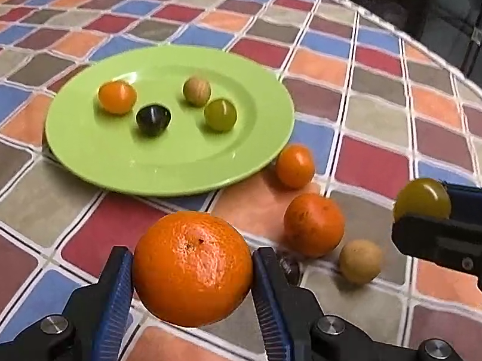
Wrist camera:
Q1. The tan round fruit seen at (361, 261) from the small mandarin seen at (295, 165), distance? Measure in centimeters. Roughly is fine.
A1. 9 centimeters

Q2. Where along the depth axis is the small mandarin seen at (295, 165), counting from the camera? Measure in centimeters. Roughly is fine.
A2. 26 centimeters

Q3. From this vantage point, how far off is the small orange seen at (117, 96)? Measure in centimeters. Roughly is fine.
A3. 32 centimeters

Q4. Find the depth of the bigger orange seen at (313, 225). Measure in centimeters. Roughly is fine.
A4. 21 centimeters

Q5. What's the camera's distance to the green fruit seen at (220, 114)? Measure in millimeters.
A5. 302 millimeters

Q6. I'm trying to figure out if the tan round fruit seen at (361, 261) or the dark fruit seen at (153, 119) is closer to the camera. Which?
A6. The tan round fruit

